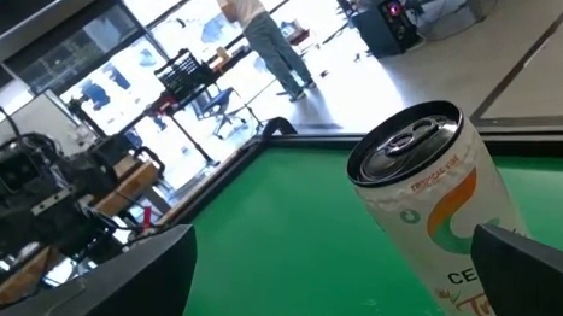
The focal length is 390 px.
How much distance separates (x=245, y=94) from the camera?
3.643 metres

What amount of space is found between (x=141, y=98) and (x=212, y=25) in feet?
3.066

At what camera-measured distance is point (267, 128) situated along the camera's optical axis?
2.794ft

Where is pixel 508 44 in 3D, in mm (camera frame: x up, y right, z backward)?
(687, 1367, -2301)

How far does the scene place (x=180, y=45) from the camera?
12.644 feet

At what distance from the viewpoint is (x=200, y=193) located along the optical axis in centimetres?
79.8

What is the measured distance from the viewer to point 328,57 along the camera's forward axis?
145.83 inches

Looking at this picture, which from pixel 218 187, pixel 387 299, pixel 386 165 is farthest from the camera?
pixel 218 187

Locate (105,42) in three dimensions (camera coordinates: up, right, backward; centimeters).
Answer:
(105.5, -161.3, -377.9)

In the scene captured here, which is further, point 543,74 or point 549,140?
point 543,74

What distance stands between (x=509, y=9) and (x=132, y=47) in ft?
10.221

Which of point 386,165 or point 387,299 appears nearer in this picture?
point 386,165

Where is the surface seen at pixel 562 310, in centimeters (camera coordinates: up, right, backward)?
(-3.0, 5.5, -7.1)

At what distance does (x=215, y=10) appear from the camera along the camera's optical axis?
154.93 inches

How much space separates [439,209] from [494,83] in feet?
7.252

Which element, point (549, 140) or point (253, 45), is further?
point (253, 45)

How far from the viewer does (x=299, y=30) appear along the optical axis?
12.366 ft

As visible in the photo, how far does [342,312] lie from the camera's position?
34.1 centimetres

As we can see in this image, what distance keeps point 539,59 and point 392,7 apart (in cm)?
143.8

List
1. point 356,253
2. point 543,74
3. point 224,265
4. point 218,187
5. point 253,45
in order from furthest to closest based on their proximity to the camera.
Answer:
point 253,45, point 543,74, point 218,187, point 224,265, point 356,253

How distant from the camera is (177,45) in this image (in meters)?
3.850

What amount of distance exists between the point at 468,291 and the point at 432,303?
12.8cm

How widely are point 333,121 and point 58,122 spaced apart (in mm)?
2190
